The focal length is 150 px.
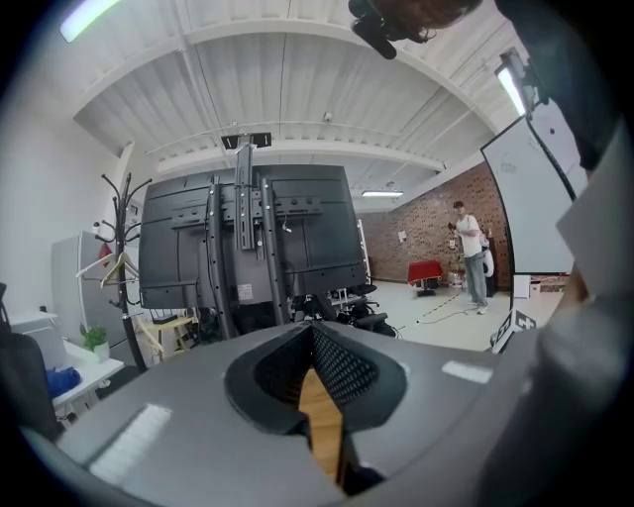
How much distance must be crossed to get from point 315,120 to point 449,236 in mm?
3309

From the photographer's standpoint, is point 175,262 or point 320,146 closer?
point 175,262

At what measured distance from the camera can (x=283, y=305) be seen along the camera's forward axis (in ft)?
1.608

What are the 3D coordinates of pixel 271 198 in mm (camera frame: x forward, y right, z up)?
(532, -152, 201)

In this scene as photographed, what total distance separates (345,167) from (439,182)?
2200 millimetres

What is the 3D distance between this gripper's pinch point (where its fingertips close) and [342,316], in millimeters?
1240

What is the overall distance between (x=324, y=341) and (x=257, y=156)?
7.387ft

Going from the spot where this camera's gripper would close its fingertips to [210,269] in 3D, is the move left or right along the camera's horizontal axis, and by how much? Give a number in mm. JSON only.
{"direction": "left", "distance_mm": 358}

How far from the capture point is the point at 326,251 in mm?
663

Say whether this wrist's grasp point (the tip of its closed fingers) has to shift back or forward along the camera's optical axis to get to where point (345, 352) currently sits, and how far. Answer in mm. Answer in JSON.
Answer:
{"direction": "back", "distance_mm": 37}

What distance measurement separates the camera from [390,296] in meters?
3.113

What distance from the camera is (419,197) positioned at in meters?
3.099

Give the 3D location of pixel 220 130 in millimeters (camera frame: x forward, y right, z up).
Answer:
(1296, -1077, 1431)

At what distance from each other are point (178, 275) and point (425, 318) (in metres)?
2.637

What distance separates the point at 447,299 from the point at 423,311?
25.50 inches

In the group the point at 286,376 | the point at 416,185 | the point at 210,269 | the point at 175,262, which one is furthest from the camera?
the point at 416,185

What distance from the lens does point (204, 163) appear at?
152.9 cm

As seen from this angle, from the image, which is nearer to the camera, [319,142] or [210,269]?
[210,269]

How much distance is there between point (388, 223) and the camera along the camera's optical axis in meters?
4.116

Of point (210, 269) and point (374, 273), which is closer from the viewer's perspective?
point (210, 269)

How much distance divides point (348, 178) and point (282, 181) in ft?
8.627

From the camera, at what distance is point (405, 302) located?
2.536m

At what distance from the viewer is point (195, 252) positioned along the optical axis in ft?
1.740

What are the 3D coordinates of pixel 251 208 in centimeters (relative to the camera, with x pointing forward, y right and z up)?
(54.2, -23.6, 16.8)

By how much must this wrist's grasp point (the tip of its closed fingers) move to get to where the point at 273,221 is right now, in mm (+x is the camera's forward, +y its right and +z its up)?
(410, -146, 163)

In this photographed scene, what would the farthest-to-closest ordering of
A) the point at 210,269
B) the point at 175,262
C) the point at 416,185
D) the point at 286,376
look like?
the point at 416,185 > the point at 175,262 > the point at 210,269 > the point at 286,376

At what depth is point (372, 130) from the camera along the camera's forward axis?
1658mm
